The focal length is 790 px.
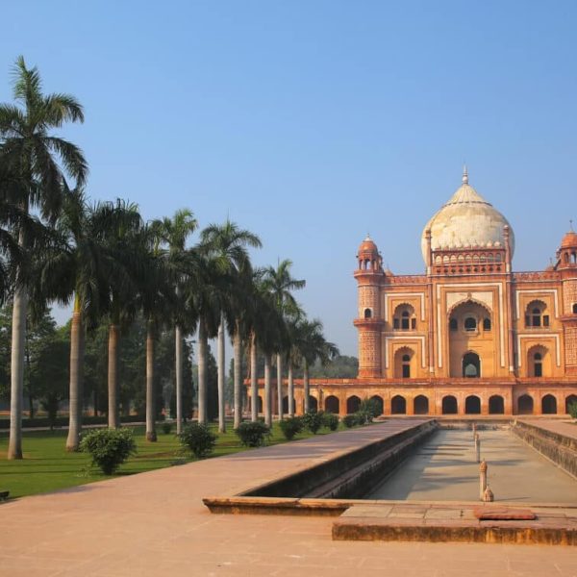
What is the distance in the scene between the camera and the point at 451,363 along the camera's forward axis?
57562 mm

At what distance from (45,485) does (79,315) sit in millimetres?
8868

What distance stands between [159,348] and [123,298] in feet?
118

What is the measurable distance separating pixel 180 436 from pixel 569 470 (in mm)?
10211

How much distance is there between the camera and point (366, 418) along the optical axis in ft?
143

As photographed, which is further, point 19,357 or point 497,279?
point 497,279

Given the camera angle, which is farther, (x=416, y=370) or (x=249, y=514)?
(x=416, y=370)

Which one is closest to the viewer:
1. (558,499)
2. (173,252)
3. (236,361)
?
(558,499)

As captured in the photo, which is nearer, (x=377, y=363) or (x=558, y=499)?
(x=558, y=499)

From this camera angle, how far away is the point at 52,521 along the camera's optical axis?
8172 mm

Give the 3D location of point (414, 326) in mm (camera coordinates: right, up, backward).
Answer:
(9379, -2817, -58375)

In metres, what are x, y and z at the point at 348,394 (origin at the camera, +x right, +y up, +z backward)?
(4.33, -7.65, -56.69)

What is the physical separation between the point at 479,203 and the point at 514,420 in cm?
2183

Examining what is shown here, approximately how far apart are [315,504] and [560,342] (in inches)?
2007

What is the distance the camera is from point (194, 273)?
25.8m

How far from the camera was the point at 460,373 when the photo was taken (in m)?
57.3

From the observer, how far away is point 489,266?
57.2 metres

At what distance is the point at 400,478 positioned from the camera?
66.5 ft

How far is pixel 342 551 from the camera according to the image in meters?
6.52

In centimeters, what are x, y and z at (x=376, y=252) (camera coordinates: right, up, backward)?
(663, 272, -5934)

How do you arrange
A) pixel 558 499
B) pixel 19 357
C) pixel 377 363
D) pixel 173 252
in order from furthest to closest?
pixel 377 363 → pixel 173 252 → pixel 19 357 → pixel 558 499

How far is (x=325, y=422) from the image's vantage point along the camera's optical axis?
34906mm

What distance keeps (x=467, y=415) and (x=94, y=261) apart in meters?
36.7
